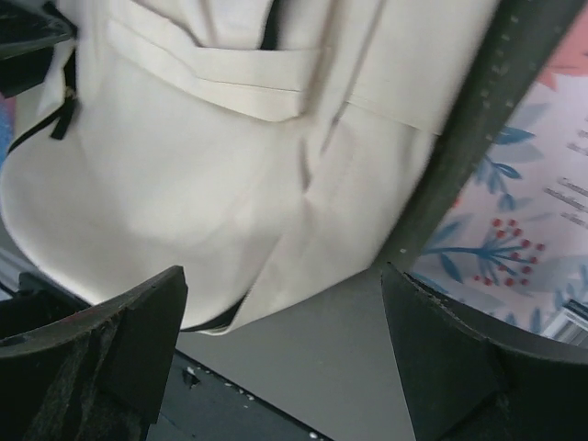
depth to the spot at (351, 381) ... 20.7 centimetres.
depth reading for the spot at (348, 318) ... 20.6 centimetres.
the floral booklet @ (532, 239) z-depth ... 12.9 centimetres.
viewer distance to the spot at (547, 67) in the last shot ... 12.0 centimetres.
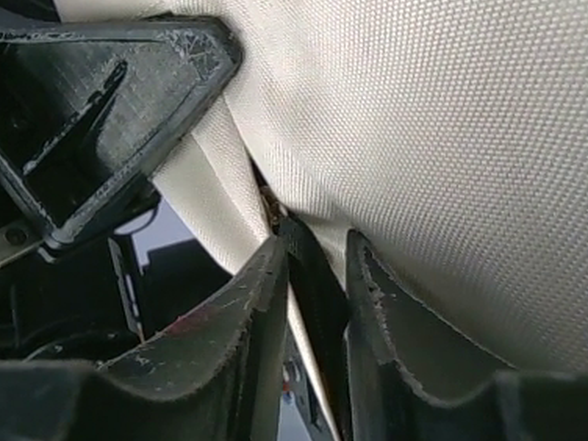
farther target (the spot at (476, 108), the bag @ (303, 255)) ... The bag @ (303, 255).
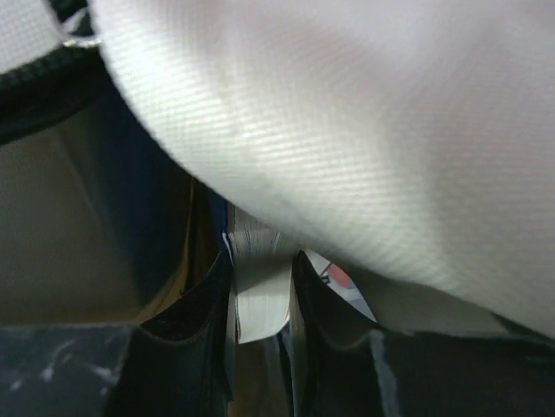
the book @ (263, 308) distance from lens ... 15.1 centimetres.
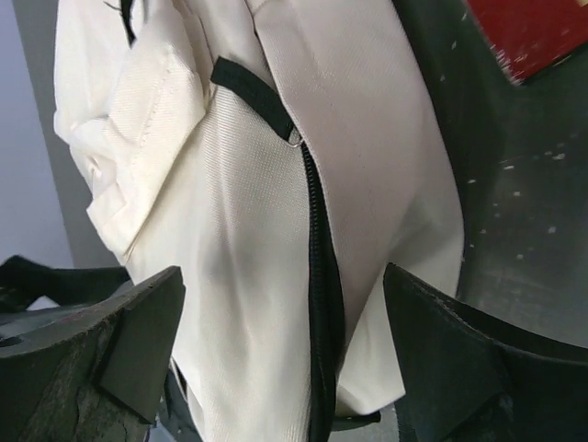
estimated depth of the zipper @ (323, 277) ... 12.6 centimetres.
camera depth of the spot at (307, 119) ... 12.9 centimetres.
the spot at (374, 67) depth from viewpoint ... 14.0 centimetres.
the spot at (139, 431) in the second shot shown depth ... 4.0 centimetres.
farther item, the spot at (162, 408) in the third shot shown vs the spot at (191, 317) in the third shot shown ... The spot at (191, 317) in the third shot shown.
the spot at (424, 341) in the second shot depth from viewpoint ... 8.6 centimetres.
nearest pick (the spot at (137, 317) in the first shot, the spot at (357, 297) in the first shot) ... The spot at (137, 317) in the first shot.
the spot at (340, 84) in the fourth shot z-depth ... 13.7 centimetres.
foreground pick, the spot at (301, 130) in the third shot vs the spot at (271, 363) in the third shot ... The spot at (301, 130) in the third shot.
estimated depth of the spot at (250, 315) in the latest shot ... 15.7 centimetres.
